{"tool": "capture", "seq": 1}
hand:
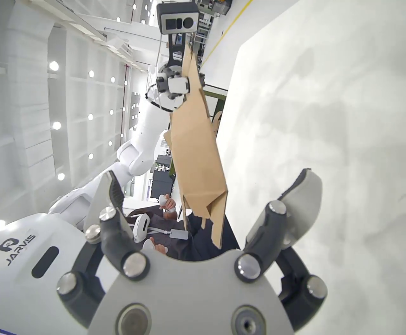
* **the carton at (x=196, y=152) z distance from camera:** 0.19 m
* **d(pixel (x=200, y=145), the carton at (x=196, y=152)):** 0.01 m
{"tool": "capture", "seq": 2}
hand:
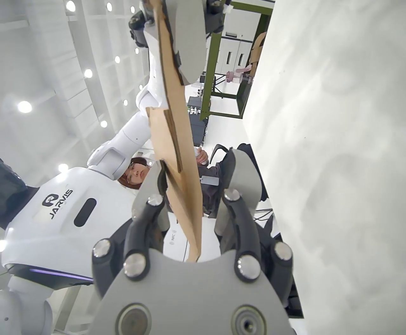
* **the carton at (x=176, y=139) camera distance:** 0.10 m
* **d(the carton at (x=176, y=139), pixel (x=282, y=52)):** 0.44 m
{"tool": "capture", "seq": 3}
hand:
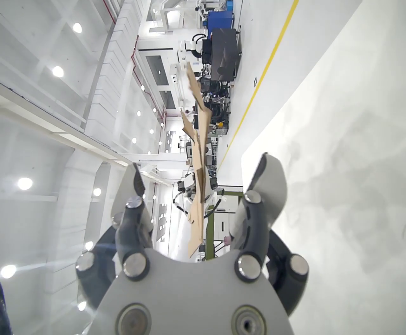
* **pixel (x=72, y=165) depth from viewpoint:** 3.92 m
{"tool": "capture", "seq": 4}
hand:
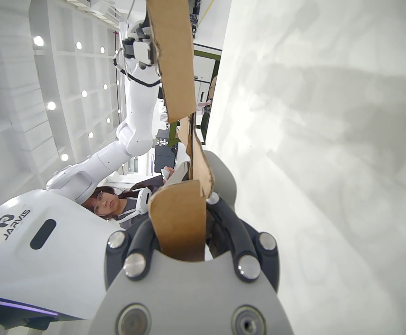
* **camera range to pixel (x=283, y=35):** 0.25 m
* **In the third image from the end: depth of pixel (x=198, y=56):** 0.12 m
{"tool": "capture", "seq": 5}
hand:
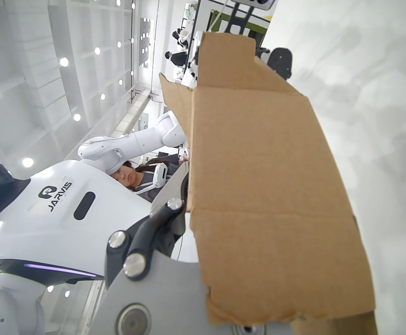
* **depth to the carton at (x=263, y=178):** 0.07 m
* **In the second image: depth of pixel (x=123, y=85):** 5.52 m
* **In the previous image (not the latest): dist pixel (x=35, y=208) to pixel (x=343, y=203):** 0.55 m
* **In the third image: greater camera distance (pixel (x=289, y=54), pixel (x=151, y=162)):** pixel (x=151, y=162)
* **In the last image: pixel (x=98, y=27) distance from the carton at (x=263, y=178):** 6.84 m
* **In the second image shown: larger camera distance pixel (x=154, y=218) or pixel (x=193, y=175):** pixel (x=193, y=175)
